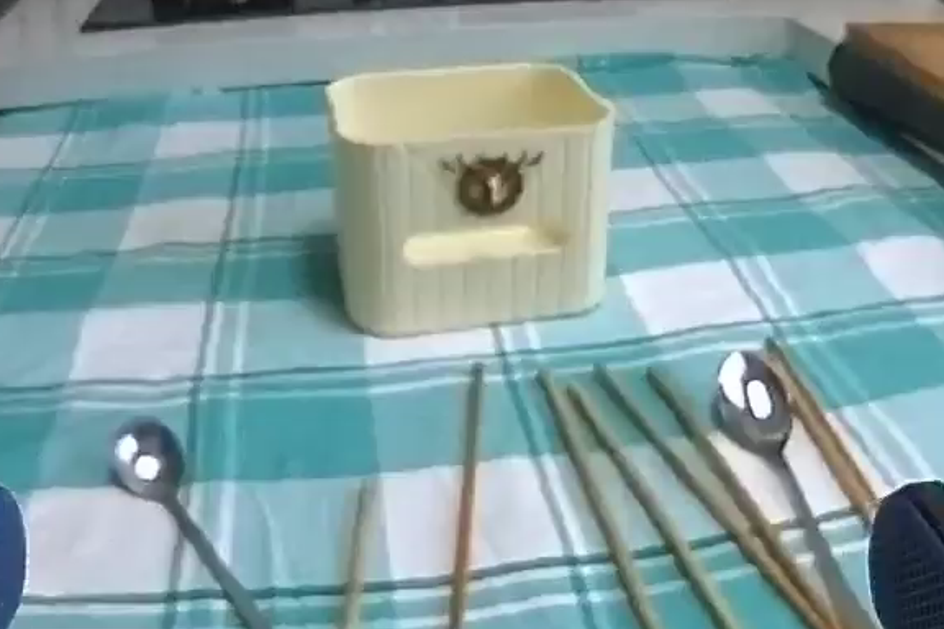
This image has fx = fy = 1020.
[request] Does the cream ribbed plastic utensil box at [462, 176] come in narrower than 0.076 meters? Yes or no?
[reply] No
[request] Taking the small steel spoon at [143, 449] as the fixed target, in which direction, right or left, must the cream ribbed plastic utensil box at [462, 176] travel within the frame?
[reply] Left
